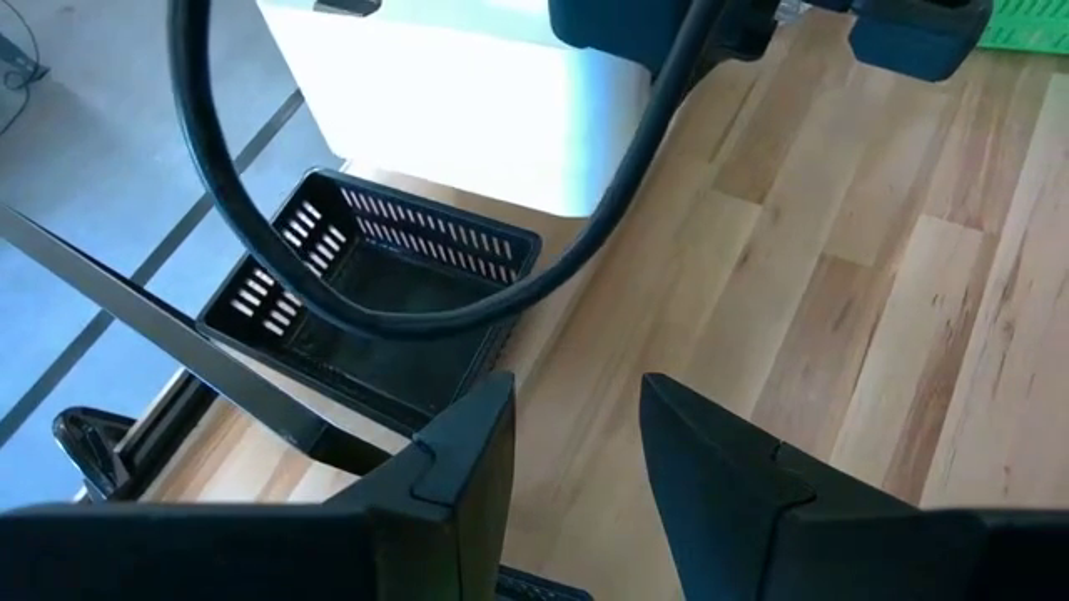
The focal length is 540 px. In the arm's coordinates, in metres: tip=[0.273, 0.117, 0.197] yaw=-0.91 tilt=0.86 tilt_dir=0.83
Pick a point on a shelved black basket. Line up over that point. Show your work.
Shelved black basket: at (393, 284)
Spot straight below the gripper: (634, 523)
Offset right in the picture: about -0.139 m
Offset up in the picture: about 0.142 m
Picture right, in the arm's axes = (cos(yaw), sin(yaw)) = (cos(-0.91), sin(-0.91)) = (0.614, -0.790)
Picture up, in the arm's axes = (-sin(yaw), cos(yaw)) = (0.790, 0.614)
Move = offset right * picture right + offset up * picture up = -0.139 * (0.614, -0.790) + 0.142 * (0.790, 0.614) = (0.027, 0.197) m
New position = tip + move = (0.273, 0.117) + (0.027, 0.197) = (0.300, 0.314) m
Length of the move = sqrt(0.027^2 + 0.197^2) = 0.199 m
Lined up before moving (within 0.02 m)? 0.199 >= 0.02, so no
